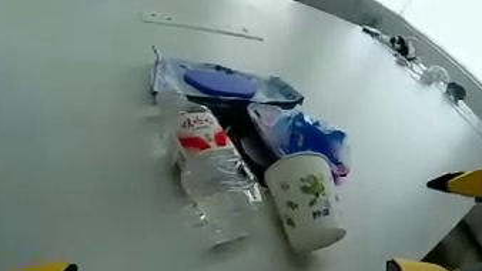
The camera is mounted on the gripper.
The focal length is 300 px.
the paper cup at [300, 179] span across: 0.058 metres
